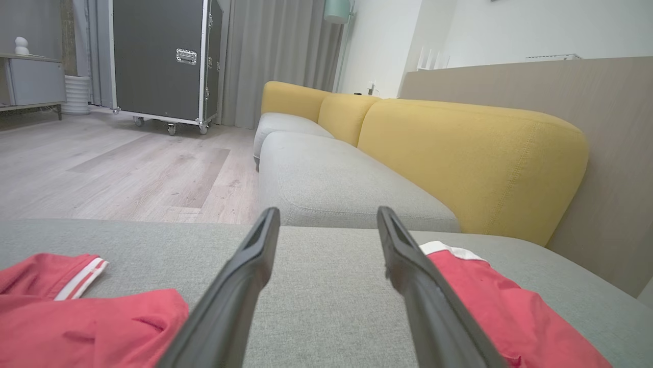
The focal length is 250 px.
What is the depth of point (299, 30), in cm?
314.7
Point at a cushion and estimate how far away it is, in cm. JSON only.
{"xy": [327, 184], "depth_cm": 69.6}
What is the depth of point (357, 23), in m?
2.78
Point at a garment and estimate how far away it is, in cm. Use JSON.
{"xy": [62, 330], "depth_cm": 14.3}
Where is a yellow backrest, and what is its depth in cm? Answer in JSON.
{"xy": [495, 159], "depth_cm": 71.7}
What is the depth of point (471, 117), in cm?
83.7
